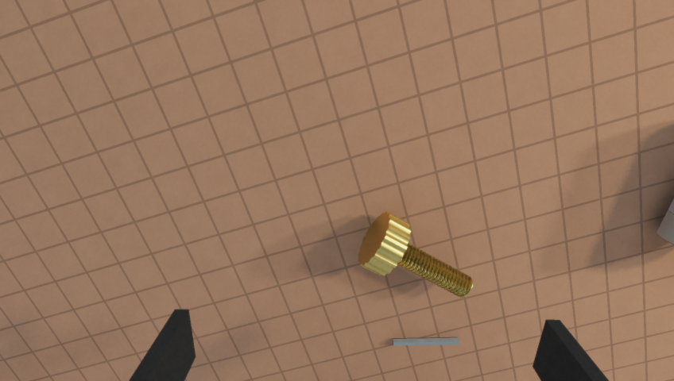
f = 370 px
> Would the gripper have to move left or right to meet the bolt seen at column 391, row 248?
right
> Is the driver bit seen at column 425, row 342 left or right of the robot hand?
right
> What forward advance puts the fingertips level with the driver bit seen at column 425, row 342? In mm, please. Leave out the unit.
75
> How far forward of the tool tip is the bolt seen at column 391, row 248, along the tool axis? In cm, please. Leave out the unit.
5.3
